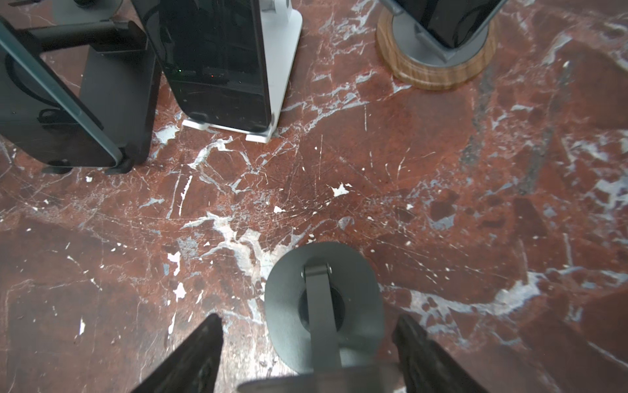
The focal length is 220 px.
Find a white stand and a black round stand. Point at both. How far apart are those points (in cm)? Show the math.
White stand: pixel (282, 21), depth ≈ 18.6 cm
Black round stand: pixel (325, 324), depth ≈ 12.9 cm
Gap across the image ≈ 21.1 cm
Depth gap = 18.6 - 12.9 = 5.7 cm
Total distance = √(gap across the image² + depth gap²) = √(21.1² + 5.7²) = 21.9 cm
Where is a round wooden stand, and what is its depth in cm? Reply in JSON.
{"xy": [426, 77], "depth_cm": 17.1}
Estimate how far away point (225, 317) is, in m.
0.16
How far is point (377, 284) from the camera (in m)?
0.16
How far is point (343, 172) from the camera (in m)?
0.17
